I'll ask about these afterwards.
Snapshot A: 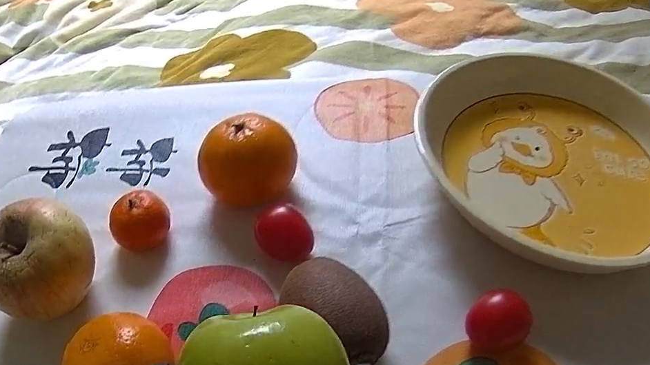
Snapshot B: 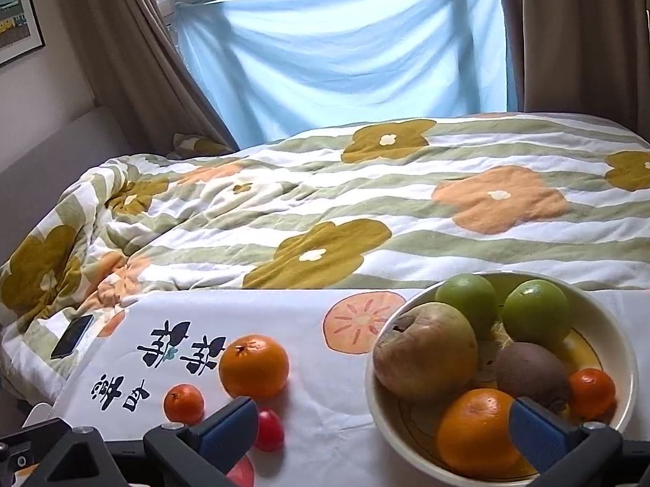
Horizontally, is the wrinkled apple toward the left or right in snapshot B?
right
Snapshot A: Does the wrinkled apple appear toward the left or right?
left
